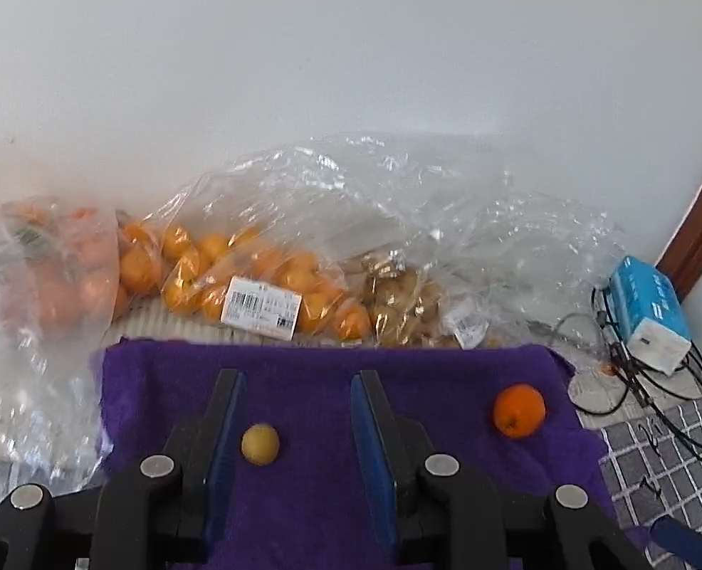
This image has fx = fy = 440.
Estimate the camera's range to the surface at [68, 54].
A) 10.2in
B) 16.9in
A
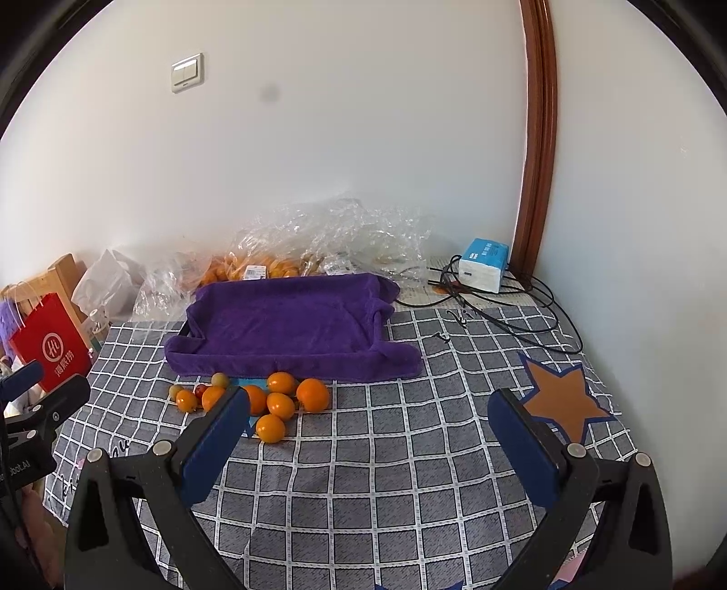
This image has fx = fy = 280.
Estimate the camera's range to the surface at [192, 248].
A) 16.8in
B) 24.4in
B
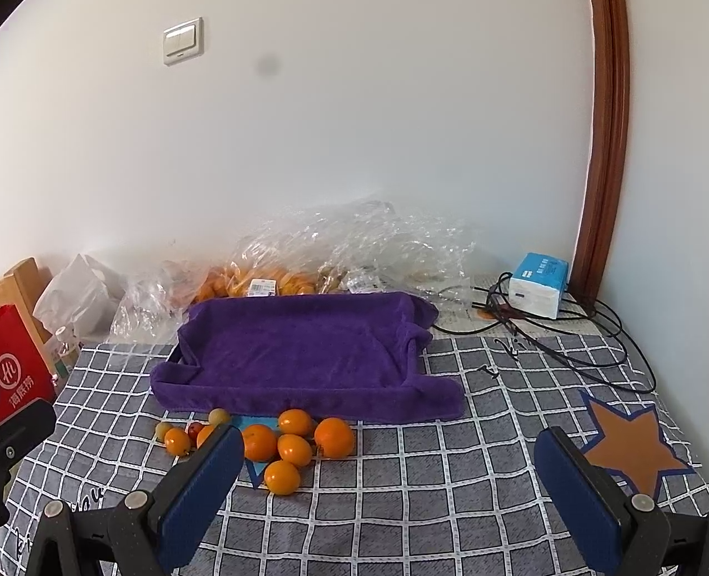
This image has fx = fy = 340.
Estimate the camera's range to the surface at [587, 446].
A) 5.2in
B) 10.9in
B
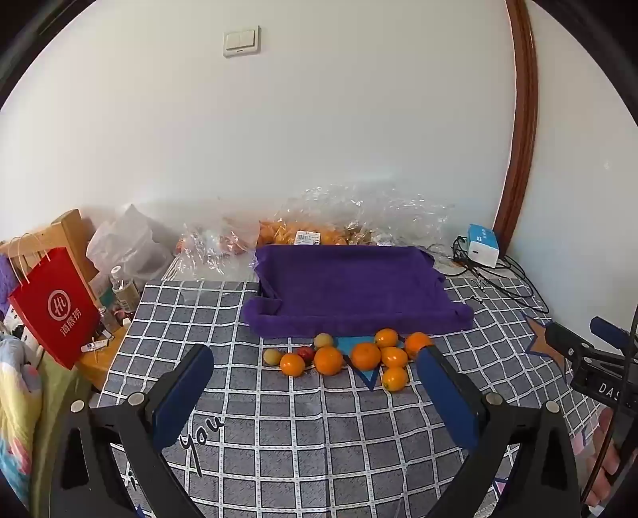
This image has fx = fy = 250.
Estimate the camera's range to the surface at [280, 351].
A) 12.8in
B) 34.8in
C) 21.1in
A
